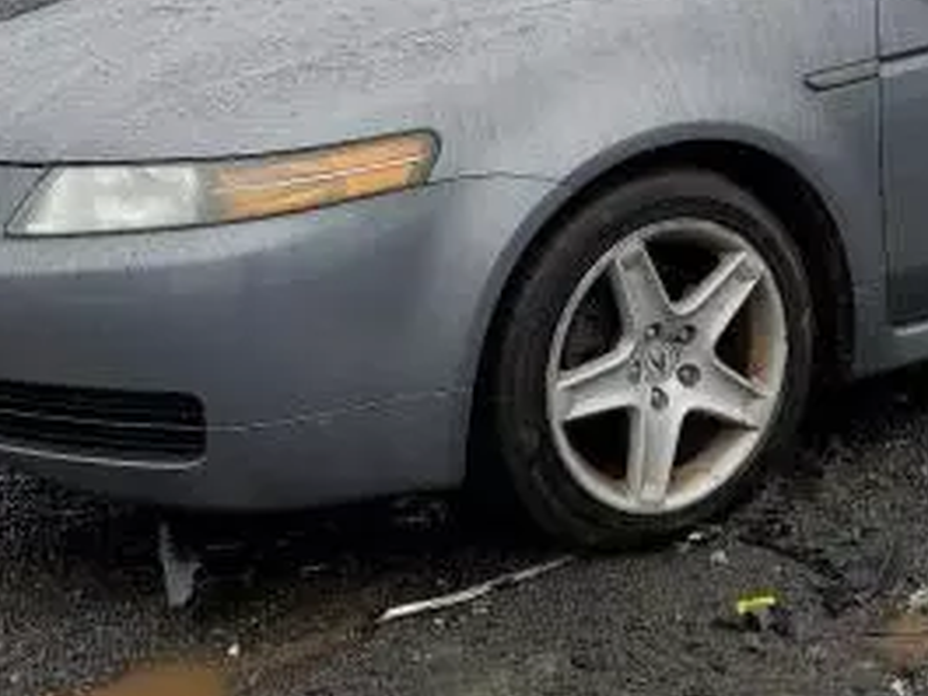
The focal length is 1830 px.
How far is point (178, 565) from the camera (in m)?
3.361
